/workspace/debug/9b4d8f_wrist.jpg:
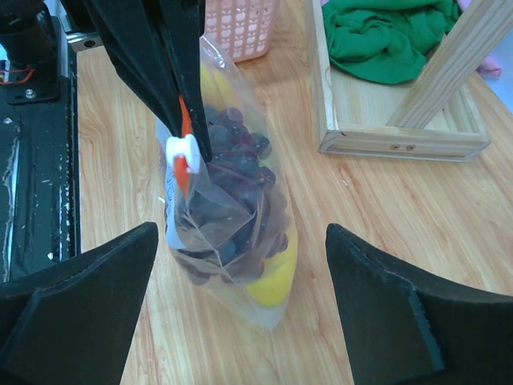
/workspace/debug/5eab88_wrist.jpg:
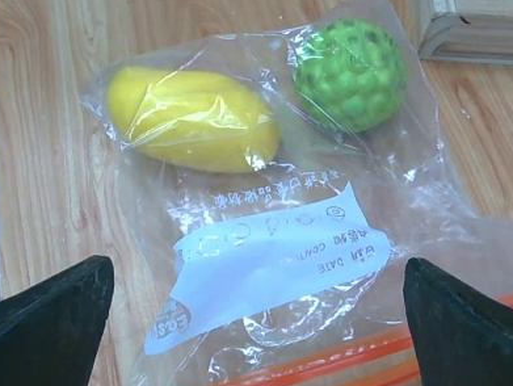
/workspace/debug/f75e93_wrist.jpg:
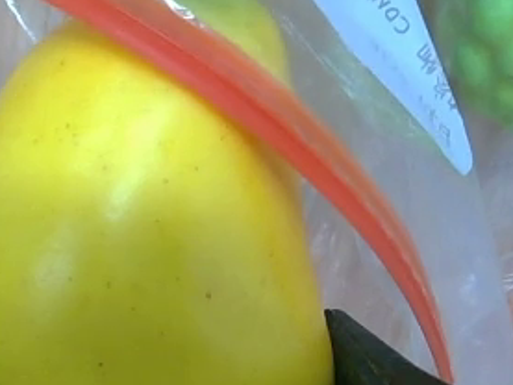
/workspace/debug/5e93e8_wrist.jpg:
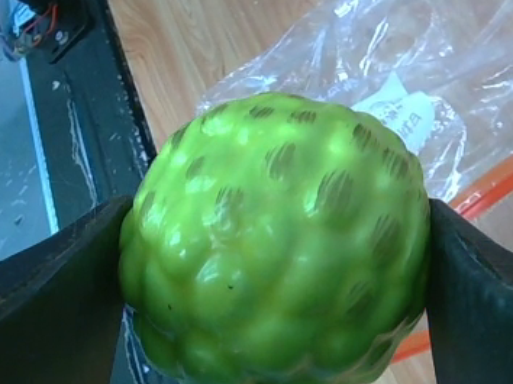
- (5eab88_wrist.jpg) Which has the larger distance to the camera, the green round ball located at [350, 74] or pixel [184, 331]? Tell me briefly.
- Farther: the green round ball located at [350, 74]
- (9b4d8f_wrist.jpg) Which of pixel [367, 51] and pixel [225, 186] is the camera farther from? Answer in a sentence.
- I'd go with pixel [367, 51].
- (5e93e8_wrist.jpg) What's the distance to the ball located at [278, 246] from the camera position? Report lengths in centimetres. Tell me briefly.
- Somewhere near 10.5 centimeters.
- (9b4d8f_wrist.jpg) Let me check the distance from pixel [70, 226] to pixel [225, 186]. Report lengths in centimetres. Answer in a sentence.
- They're about 29.5 centimeters apart.
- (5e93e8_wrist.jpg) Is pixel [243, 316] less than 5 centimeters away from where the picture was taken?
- No.
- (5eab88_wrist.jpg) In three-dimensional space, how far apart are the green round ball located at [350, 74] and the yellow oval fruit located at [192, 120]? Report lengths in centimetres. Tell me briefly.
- 10.2 centimeters or so.
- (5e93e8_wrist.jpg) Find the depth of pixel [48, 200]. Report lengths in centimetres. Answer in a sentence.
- I'd estimate 55.5 centimeters.
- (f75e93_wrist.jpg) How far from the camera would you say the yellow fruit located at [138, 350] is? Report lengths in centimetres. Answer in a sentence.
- I'd estimate 9.7 centimeters.
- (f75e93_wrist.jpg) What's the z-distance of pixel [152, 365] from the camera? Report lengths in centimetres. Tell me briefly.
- Close to 9.8 centimeters.
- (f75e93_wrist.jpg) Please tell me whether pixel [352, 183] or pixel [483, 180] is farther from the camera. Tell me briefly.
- Pixel [483, 180], I'd say.
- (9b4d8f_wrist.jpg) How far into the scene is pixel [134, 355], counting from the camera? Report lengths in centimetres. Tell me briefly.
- 32.1 centimeters or so.
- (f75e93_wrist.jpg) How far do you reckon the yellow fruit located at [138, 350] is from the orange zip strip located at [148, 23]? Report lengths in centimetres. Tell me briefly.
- Roughly 4.6 centimeters.
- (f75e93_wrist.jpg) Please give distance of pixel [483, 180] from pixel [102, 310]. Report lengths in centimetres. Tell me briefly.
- Just about 19.6 centimeters.
